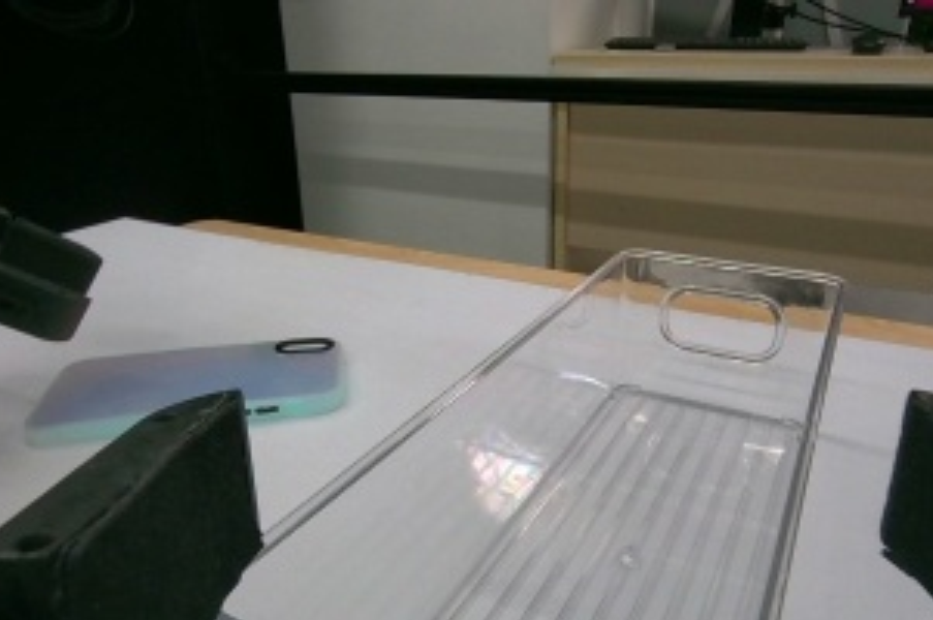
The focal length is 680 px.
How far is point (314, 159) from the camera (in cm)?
183.3
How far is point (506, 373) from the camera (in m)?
0.23
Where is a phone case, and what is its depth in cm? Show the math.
Pixel: (110, 389)
Edge pixels: (38, 405), (340, 372)
Span in pixels = √((340 - 38)² + (405 - 372)²) = 304 px
Real span ≈ 15.0 cm
Distance = focal length · real span / span in pixels = 680 · 15.0 / 304 = 33.6 cm
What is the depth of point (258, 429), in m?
0.32
